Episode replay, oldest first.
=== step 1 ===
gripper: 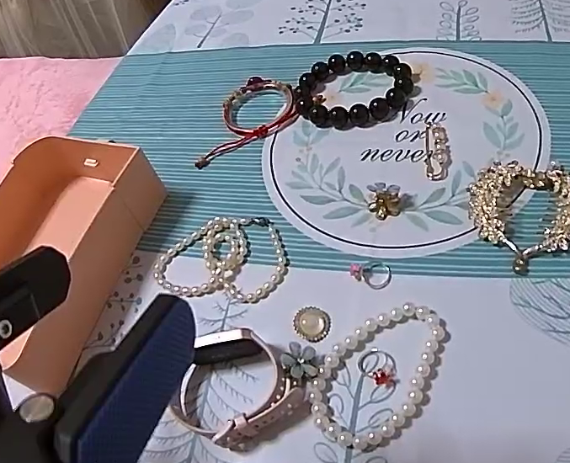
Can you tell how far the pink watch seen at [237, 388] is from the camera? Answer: 27.7cm.
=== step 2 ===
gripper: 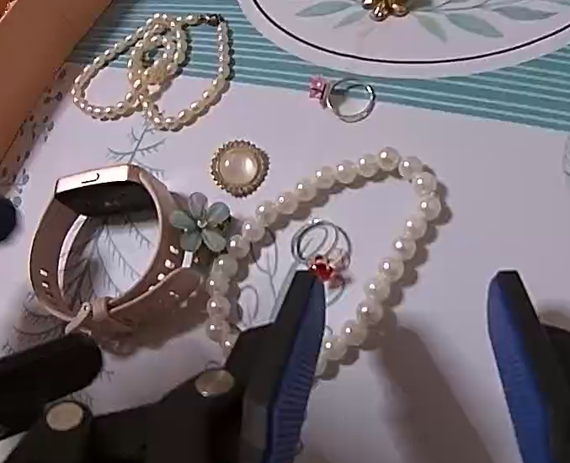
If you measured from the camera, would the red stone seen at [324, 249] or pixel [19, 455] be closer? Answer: Pixel [19, 455].
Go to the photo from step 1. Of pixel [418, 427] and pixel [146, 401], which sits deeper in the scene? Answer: Pixel [418, 427].
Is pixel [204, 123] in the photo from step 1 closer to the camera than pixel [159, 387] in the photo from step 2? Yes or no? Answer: No.
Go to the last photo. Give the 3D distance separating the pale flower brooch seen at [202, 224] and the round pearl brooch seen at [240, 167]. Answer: 2.7cm.
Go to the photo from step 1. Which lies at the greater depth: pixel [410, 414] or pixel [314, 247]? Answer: Pixel [314, 247].
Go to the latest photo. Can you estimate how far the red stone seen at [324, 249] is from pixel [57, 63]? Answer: 18.9cm.
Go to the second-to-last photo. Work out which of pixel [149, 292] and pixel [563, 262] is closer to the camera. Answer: Pixel [563, 262].
